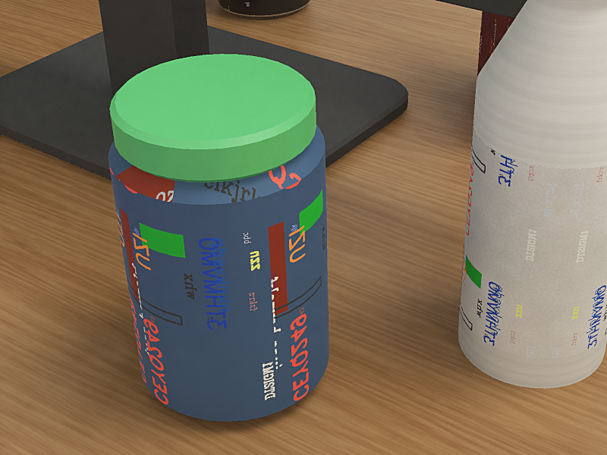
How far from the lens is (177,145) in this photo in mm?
307

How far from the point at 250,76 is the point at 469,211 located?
9.6 cm

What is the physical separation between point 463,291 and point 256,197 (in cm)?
11.2

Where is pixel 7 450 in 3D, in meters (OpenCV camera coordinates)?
(-0.107, 0.081, 0.365)

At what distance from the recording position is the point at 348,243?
0.468 metres

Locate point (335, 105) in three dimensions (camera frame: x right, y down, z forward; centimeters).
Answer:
(1.8, -6.9, 56.4)

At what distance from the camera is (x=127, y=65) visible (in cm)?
55.4

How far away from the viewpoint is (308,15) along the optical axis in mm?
701

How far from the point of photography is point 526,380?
383 millimetres

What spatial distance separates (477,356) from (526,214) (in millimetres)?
73

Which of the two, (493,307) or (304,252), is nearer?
(304,252)

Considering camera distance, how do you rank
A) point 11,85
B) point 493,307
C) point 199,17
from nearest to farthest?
point 493,307, point 199,17, point 11,85

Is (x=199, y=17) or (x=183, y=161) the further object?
(x=199, y=17)

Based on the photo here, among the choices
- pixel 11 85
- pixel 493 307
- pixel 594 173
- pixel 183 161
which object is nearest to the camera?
pixel 183 161

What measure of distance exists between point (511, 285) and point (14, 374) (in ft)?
0.643

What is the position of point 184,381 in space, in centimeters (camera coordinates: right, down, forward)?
(-4.2, 5.5, 35.9)

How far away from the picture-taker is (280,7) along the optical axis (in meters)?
0.690

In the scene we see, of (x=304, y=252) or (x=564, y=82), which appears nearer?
(x=564, y=82)

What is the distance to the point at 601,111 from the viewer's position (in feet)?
1.054

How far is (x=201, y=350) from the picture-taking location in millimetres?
348

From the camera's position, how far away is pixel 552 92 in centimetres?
32.1

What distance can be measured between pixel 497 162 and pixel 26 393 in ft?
0.652

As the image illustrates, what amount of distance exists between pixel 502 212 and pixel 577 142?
0.039 m
